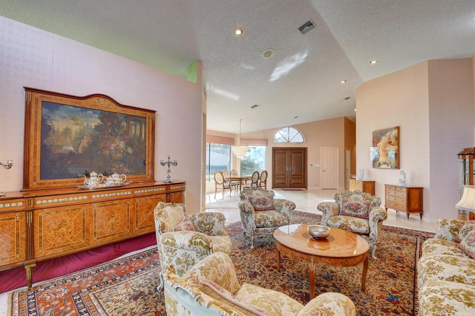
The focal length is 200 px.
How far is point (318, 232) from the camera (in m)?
2.331
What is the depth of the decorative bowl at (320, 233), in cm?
238.4
